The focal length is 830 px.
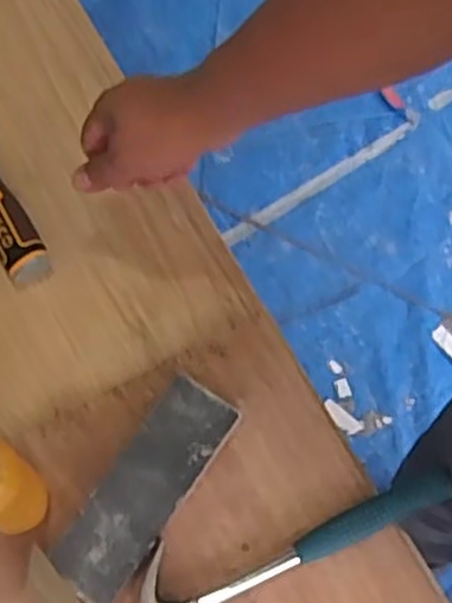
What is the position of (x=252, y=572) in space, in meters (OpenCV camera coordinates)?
(0.018, 0.196, 0.594)

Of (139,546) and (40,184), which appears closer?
(139,546)

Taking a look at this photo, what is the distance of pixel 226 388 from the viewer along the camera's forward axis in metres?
0.646

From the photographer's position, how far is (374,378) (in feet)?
4.225

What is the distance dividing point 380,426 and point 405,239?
315mm

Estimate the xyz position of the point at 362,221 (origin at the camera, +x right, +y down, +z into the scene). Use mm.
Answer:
(221, -130, 1383)

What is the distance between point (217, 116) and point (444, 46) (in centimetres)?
14.2

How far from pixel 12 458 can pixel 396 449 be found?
0.867m

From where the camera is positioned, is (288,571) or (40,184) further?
(40,184)

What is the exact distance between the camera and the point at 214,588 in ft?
1.940

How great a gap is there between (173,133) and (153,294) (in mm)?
183

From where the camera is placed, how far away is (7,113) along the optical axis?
71.3 cm

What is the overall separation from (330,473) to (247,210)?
0.794 metres

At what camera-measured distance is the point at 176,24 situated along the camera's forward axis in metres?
1.433

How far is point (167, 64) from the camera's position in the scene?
1.405 metres

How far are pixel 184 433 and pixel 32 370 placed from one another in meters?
0.137

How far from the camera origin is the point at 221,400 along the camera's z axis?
2.091 feet

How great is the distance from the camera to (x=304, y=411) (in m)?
0.644

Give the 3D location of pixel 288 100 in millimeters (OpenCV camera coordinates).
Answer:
(36, -116, 487)

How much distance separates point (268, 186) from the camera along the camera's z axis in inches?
54.14
